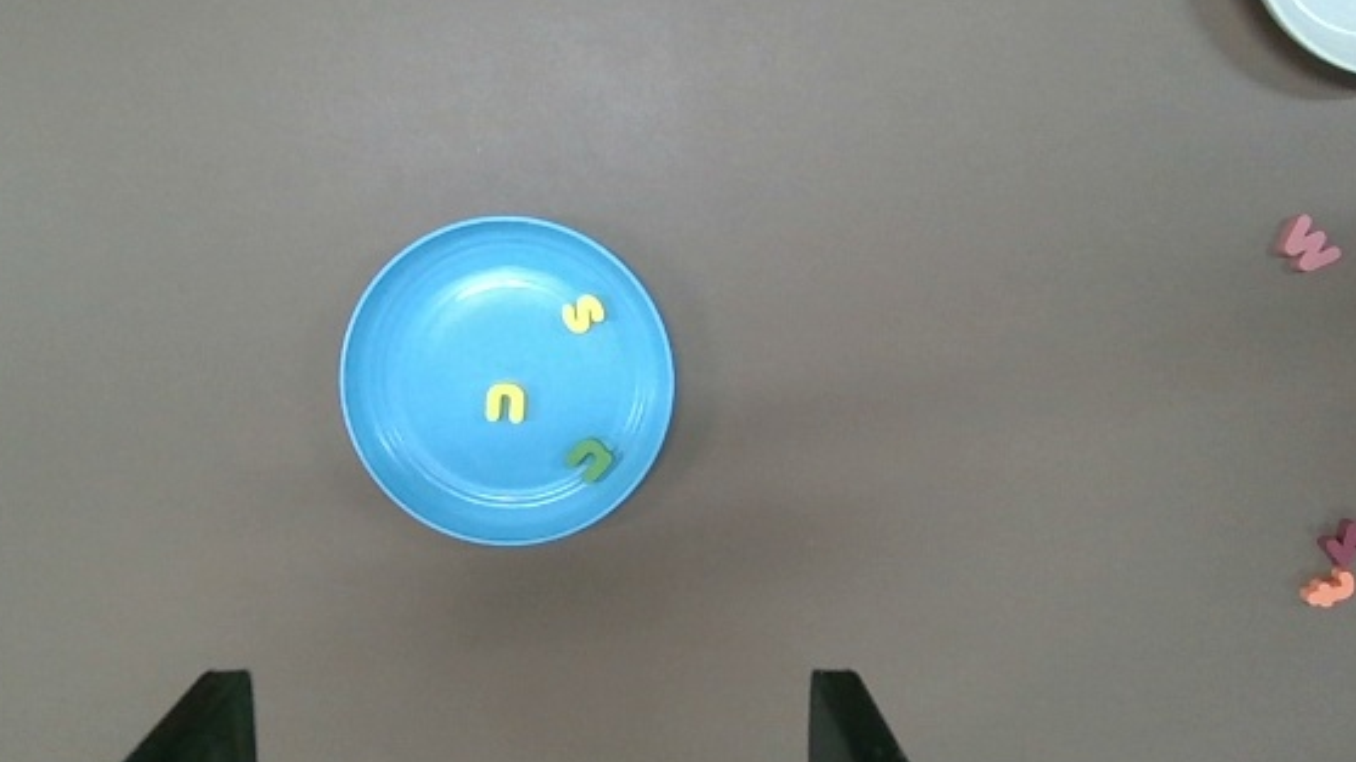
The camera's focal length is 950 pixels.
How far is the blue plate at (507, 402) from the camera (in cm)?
56.5
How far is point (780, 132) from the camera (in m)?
0.567
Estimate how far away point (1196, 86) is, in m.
0.563
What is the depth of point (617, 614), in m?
0.598
